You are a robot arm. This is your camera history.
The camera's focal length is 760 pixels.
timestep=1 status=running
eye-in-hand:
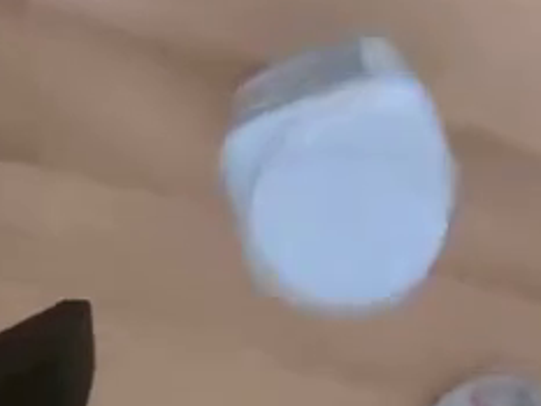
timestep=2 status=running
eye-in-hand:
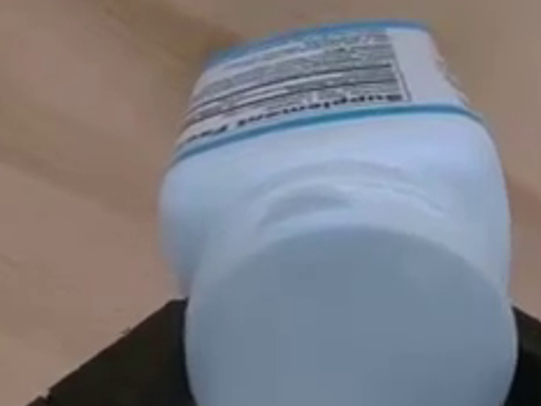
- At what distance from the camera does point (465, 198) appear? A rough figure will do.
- 0.10 m
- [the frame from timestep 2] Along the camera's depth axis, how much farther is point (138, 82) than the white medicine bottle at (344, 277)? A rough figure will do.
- 0.08 m
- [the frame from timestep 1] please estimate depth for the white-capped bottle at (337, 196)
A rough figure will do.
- 0.15 m
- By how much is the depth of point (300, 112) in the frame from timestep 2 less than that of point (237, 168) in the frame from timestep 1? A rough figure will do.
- 0.05 m
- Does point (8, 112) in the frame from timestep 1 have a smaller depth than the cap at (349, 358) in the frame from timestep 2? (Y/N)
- N
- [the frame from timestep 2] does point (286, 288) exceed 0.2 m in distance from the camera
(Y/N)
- N
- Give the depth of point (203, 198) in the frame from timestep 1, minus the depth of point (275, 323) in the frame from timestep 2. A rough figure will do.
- 0.15 m
